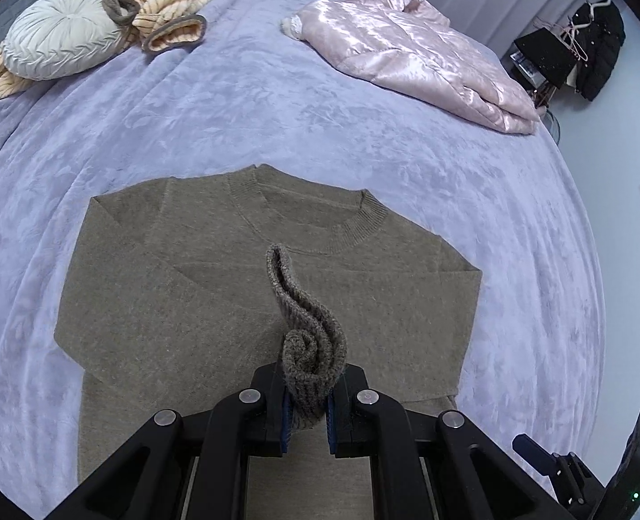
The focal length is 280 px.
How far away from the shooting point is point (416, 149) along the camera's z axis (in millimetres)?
431

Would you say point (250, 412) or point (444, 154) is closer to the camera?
point (250, 412)

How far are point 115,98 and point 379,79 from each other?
51.0cm

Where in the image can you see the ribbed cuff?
[307, 351]

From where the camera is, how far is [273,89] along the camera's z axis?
42.0 centimetres

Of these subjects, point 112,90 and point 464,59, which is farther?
point 464,59

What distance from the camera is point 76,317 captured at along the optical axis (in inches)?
7.26

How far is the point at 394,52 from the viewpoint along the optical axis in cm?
45.2

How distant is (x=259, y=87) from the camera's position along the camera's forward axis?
1.359 feet

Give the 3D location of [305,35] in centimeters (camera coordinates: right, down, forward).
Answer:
(-2.7, -50.5, 46.8)

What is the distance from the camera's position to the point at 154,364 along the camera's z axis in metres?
0.202

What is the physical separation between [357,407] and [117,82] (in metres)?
0.668

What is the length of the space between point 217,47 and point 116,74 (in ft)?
0.779

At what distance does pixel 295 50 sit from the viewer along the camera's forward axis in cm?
47.2

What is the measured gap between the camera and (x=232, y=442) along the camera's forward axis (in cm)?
5.7

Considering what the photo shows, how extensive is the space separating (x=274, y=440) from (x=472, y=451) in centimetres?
5.6

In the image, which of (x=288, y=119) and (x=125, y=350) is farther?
(x=288, y=119)

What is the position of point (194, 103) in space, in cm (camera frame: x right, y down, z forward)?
(-20.3, -26.3, 37.0)
